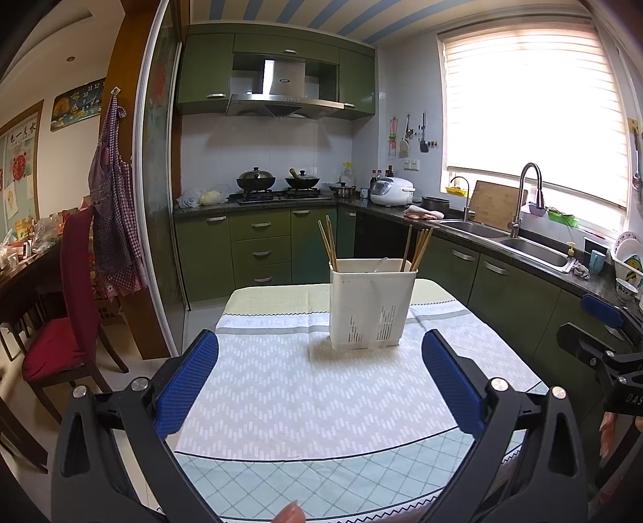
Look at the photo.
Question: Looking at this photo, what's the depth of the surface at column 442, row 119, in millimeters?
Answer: About 1476 millimeters.

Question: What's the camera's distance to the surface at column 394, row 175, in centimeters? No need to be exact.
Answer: About 208 centimeters.

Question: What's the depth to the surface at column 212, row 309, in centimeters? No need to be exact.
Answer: About 182 centimeters.

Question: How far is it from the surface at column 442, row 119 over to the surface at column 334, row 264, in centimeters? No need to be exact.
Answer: About 177 centimeters.

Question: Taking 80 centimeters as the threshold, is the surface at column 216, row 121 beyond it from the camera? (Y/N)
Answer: Y.

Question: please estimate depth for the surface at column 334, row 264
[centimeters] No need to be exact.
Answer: About 42 centimeters.

